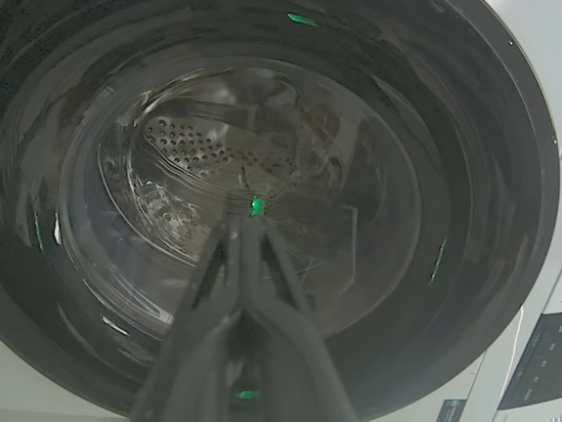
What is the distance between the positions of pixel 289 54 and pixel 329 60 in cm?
2.7

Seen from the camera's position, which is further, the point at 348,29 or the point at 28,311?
the point at 28,311

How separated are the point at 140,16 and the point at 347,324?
330 mm

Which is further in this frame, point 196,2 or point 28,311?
point 28,311

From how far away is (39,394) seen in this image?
0.57 metres

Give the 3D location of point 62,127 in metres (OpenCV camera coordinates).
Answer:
(-0.167, -0.064, 0.375)

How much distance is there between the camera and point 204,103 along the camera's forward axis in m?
0.42

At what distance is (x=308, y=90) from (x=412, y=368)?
27.2 centimetres

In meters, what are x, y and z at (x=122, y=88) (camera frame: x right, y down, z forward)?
(-0.116, -0.090, 0.360)

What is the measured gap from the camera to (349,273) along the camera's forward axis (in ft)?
1.59

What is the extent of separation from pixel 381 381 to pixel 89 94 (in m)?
0.36

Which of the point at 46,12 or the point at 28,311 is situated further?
the point at 28,311

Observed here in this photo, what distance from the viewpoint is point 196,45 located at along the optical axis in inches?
13.08

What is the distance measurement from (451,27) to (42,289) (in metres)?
0.39

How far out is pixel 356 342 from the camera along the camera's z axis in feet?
1.59

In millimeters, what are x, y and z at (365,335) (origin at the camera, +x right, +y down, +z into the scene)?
(80, 117, 479)

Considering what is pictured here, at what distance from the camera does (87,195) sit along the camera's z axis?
432 mm

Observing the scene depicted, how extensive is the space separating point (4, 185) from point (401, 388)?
39.5 centimetres

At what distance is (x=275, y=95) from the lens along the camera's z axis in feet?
1.34

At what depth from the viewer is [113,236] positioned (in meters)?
0.47

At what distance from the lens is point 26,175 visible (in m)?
0.39
